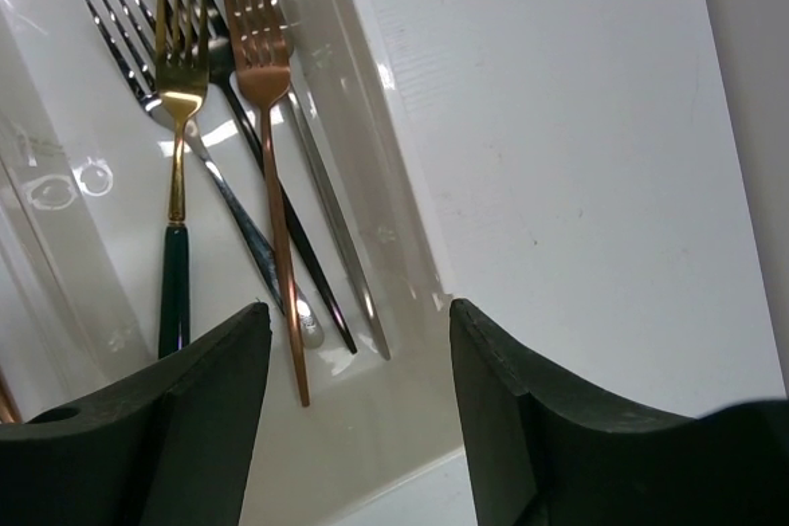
With sorted(objs, key=lambda o: -o.x), would the gold fork at column 258, row 42 appear after or before a detection at the image's centre column? after
Which half of the photo, right or left, would you crop off to get rid of the gold fork at column 258, row 42? left
Would a small move of the gripper to the camera's right take it farther from the silver fork at column 144, row 91? yes
From the wrist camera's view, which side of the silver fork at column 144, row 91 faces toward the gripper: left or right? right
